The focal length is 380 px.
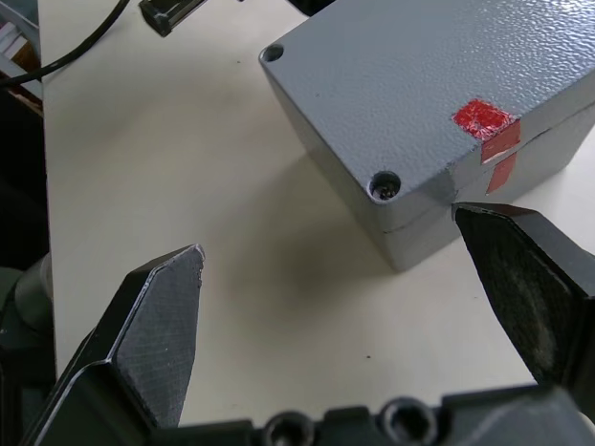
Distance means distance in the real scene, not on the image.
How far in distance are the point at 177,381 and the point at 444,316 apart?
3.17 inches

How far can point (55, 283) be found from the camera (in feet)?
0.53

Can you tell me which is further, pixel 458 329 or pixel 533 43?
pixel 458 329

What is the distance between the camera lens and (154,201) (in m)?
0.17

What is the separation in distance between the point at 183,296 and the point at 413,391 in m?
0.07

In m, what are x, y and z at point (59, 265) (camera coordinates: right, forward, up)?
(-0.105, 0.165, -0.019)

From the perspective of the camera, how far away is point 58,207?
0.18m

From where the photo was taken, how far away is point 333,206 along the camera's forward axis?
0.465ft

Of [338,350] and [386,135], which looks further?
[338,350]

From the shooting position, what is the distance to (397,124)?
0.288 ft

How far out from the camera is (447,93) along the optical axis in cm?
8.8

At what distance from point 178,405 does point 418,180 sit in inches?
2.72

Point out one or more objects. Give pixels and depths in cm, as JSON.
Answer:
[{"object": "lid", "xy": [413, 77], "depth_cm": 9.1}]

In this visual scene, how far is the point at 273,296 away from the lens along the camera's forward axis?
0.433 feet

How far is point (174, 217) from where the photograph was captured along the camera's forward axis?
0.16m

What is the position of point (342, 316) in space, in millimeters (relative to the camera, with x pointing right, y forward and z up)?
(15, 124, -31)

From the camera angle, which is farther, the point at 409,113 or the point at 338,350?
the point at 338,350

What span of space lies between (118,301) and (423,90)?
82mm
